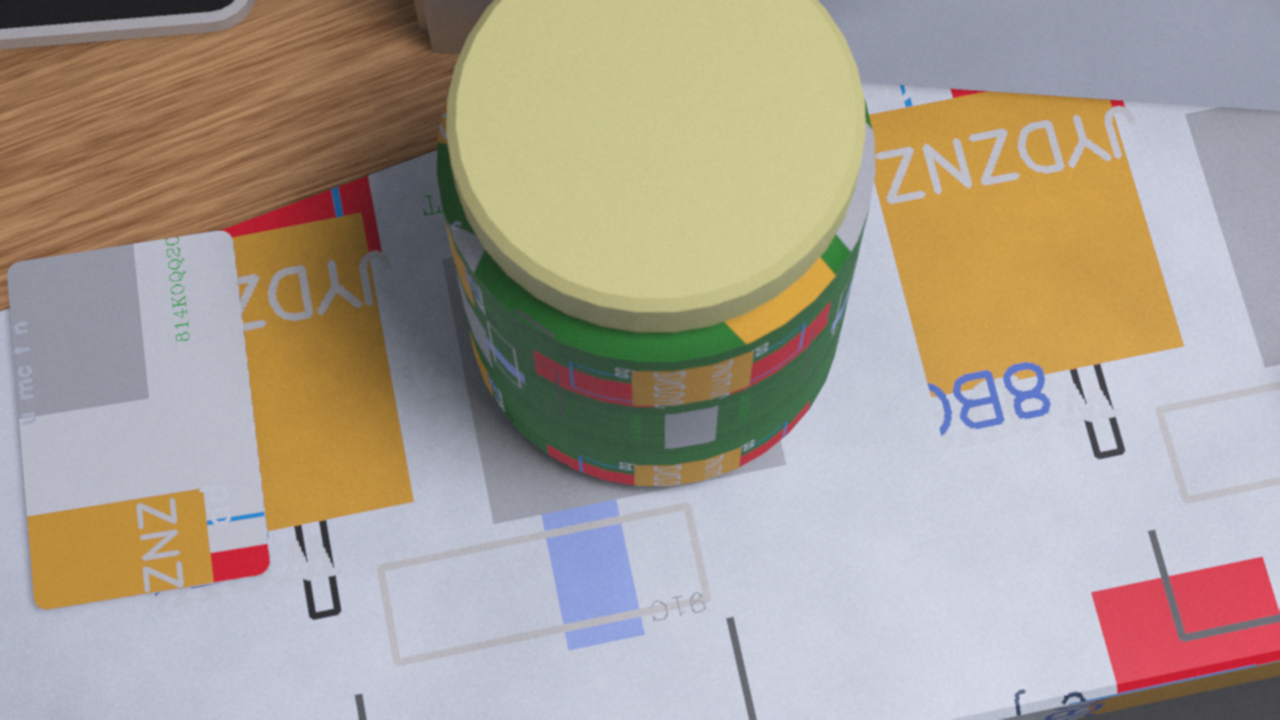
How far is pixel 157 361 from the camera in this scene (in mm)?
540

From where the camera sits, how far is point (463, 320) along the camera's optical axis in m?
0.546

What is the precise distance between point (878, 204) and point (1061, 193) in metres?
0.044

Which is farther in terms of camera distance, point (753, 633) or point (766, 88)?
point (753, 633)

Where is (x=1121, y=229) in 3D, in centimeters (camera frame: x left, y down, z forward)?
(-11.6, -3.1, 55.2)

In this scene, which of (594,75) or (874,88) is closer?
(594,75)

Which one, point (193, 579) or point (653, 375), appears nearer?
point (653, 375)

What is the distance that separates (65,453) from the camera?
0.533 meters

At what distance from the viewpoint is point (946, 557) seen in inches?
20.71

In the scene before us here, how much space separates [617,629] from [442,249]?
0.335ft

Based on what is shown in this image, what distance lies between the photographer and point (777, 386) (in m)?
0.483

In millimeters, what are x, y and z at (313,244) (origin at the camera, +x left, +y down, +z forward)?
(79, -28, 552)

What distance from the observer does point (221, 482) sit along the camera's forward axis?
53.0 centimetres

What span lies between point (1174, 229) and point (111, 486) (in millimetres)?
259

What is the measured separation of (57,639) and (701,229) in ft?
0.628

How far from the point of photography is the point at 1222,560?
526 millimetres

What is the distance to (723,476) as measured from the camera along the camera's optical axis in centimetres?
53.3
